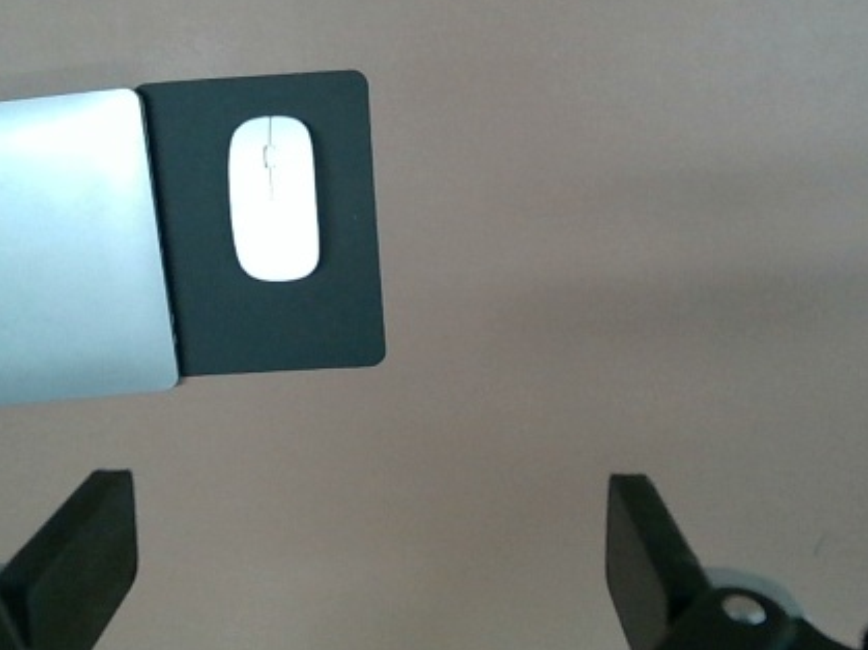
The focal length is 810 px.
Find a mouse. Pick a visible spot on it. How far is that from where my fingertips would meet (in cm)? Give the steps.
Where the fingertips would meet: pixel (370, 515), depth ≈ 16.4 cm
Mouse: pixel (270, 166), depth ≈ 54.9 cm
Ahead = object depth - fingertip depth = 54.9 - 16.4 = 38.5 cm
Right of the fingertips ≈ -9.2 cm
Down from the fingertips ≈ -9.3 cm
Straight-line distance = √(ahead² + right² + down²) = √(38.5² + (-9.2)² + (-9.3)²) = 40.7 cm
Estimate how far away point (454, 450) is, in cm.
58.4
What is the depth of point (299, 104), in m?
0.552
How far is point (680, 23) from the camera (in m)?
0.546
